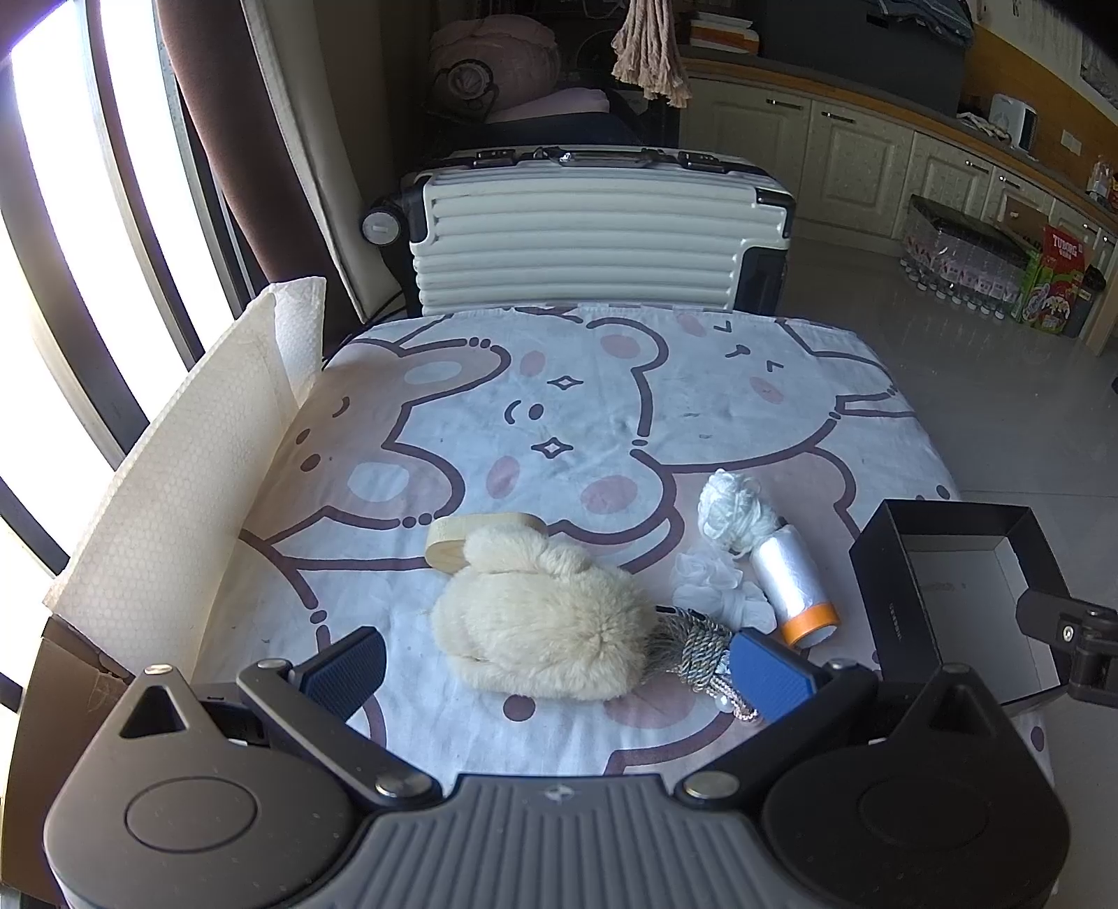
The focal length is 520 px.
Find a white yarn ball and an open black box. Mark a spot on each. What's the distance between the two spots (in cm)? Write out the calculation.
White yarn ball: pixel (734, 512), depth ≈ 36.8 cm
Open black box: pixel (958, 588), depth ≈ 36.0 cm
Offset in the image plane ≈ 23.8 cm
Depth offset = 36.8 - 36.0 = 0.8 cm
Distance = √(offset in the image plane² + depth offset²) = √(23.8² + 0.8²) = 23.8 cm
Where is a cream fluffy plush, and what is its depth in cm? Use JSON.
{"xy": [538, 622], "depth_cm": 28.8}
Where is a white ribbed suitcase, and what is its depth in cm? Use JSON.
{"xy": [594, 237], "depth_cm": 56.5}
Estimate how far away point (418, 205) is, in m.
0.52
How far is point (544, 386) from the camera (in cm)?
53.7
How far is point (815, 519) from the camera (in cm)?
41.4
